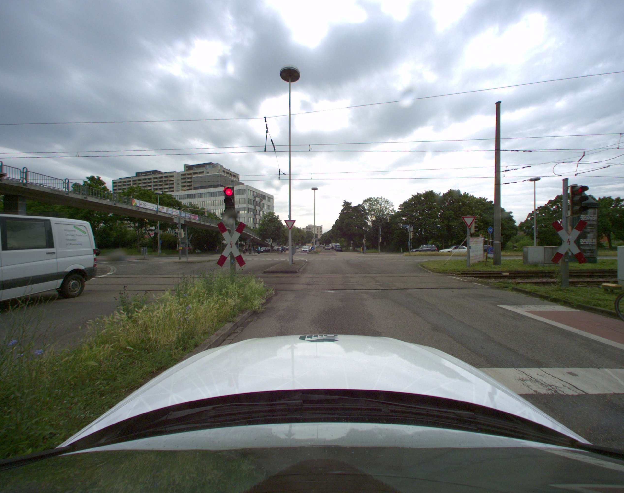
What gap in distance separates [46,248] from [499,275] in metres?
19.1

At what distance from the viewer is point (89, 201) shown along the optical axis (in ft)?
71.9

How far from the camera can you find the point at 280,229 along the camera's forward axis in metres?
54.5

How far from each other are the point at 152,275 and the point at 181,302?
36.3 ft

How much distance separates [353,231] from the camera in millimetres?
63253

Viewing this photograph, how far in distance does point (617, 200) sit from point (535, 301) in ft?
251

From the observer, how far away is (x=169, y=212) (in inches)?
1277

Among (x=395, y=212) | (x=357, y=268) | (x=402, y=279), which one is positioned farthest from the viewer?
(x=395, y=212)

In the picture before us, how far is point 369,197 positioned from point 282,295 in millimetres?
64700

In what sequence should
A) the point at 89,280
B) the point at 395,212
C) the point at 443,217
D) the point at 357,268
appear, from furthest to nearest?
the point at 395,212 > the point at 443,217 > the point at 357,268 > the point at 89,280

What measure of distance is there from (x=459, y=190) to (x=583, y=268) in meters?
43.5

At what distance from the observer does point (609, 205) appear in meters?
50.7

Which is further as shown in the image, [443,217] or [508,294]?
[443,217]

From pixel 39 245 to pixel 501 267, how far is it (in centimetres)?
2121

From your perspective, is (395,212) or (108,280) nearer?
(108,280)

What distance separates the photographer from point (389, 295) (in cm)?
706

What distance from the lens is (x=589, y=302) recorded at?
5.54 m

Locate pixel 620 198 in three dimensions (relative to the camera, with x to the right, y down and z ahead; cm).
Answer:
(6955, -1073, 5224)

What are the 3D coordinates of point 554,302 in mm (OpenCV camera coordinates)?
(6475, 1456, 6226)

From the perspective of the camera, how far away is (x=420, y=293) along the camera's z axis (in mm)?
7419

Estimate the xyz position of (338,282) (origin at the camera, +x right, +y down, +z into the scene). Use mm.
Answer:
(1096, 1473, 9833)

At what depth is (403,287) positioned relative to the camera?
27.7ft

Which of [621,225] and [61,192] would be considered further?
[621,225]
